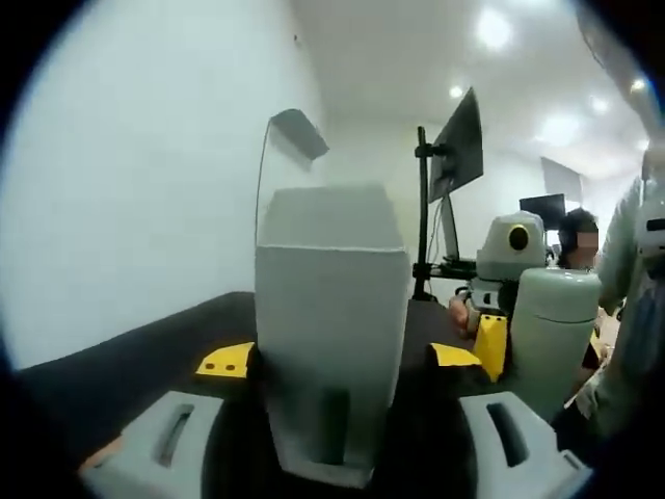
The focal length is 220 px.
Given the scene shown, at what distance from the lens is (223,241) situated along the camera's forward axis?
636mm

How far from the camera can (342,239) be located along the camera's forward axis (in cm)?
8.1

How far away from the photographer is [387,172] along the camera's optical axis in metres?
2.332

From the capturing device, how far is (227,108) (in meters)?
0.548

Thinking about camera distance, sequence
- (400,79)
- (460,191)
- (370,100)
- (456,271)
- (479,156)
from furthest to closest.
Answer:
(460,191) → (370,100) → (400,79) → (456,271) → (479,156)

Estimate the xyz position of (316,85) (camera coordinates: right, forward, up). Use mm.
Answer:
(-196, 1639, 1539)

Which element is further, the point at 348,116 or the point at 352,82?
the point at 348,116

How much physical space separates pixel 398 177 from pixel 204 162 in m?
2.192

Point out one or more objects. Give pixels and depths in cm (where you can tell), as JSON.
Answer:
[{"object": "pole", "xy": [423, 208], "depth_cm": 86.0}, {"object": "cup", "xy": [551, 333]}, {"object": "black table", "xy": [125, 364]}, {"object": "tall white carton box", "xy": [330, 312], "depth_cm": 8.1}]

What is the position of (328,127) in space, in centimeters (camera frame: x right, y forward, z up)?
(-9.9, 231.8, 144.8)

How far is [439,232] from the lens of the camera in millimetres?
2304

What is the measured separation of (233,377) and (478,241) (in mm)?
2800

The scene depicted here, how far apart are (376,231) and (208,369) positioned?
9.3cm

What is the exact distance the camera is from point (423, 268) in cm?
83.6

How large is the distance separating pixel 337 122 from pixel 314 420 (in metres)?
2.755

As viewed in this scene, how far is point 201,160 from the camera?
0.484m

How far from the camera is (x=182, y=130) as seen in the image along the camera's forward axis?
1.254ft

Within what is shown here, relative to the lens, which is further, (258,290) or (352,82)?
(352,82)
